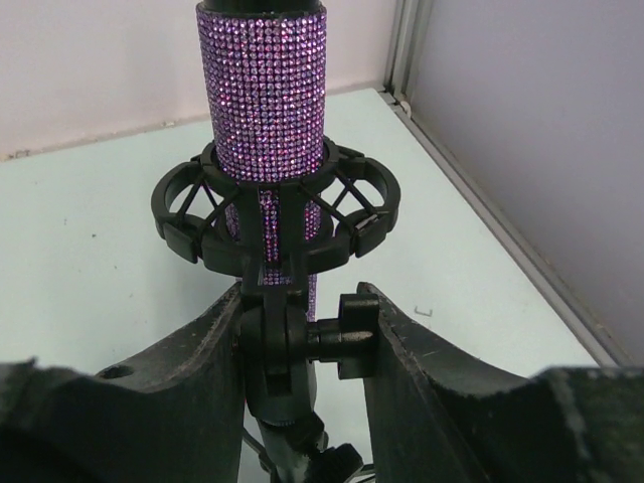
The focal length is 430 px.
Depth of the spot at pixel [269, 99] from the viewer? 134 mm
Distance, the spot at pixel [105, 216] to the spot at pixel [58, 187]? 70 mm
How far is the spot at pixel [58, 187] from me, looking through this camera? 423 mm
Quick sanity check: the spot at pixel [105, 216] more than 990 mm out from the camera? No
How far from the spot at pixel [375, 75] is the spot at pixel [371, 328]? 539 mm
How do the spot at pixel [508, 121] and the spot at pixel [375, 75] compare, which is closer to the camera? The spot at pixel [508, 121]
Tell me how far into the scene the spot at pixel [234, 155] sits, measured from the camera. 147 mm
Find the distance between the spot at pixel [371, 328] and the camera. 111 mm
